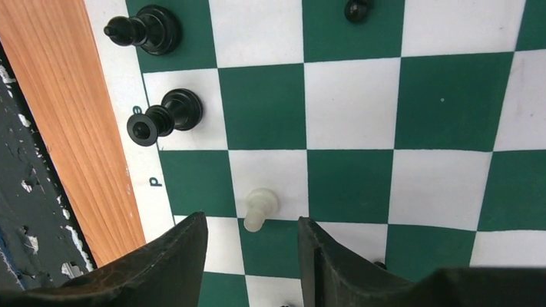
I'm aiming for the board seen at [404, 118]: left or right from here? Horizontally, the board seen at [404, 118] is offset from the gripper to the right.
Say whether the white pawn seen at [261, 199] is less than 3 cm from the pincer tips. Yes.
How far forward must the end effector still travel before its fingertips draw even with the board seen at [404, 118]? The forward distance from the fingertips along the approach axis to the board seen at [404, 118] is 2.4 cm.
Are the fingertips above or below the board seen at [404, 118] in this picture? In the picture, the fingertips are below the board seen at [404, 118].
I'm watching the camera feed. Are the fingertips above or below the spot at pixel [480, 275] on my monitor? The fingertips appear above the spot at pixel [480, 275] in the image.
